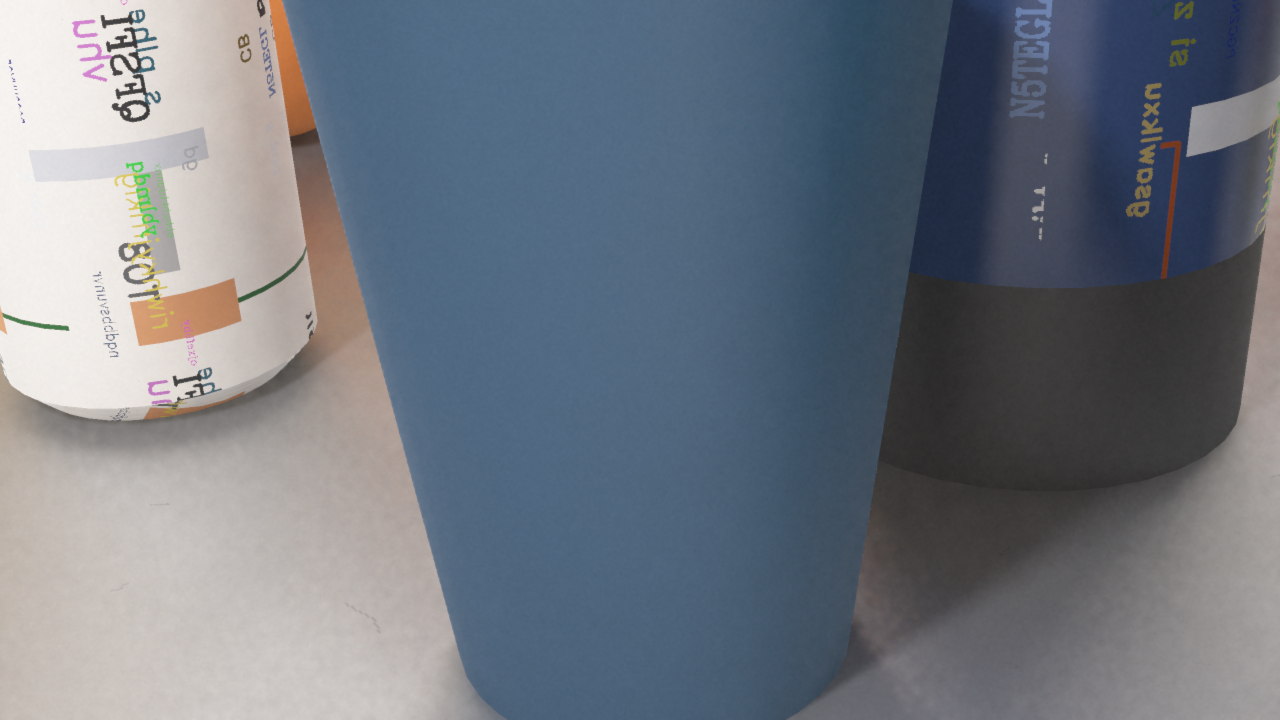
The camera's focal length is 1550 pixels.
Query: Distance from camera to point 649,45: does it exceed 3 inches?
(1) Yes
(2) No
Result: (1) Yes
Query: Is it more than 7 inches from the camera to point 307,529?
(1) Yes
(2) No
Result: (1) Yes
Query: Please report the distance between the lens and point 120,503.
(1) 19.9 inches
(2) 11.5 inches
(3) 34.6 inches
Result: (2) 11.5 inches
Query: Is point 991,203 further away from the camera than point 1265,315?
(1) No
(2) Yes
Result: (1) No
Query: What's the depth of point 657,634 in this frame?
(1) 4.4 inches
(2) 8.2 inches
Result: (2) 8.2 inches
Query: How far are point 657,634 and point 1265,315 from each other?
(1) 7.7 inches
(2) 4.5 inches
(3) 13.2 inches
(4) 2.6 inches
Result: (1) 7.7 inches
